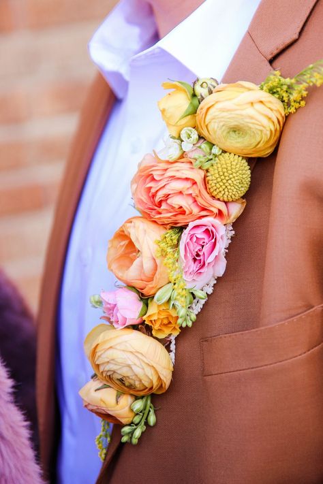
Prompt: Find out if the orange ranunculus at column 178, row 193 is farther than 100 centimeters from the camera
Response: No

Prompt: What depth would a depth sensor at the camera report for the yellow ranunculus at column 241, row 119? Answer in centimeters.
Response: 45.0 centimeters

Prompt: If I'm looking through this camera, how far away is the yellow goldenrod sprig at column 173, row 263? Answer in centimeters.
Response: 47.5 centimeters

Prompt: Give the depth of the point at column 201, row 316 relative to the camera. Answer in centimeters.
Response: 48.9 centimeters

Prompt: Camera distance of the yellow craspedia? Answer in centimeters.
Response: 46.6 centimeters

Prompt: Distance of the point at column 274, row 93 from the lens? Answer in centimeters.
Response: 46.2 centimeters

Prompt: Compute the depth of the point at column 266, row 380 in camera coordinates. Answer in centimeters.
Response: 46.2 centimeters

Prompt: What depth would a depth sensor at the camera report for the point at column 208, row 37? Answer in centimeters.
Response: 52.5 centimeters

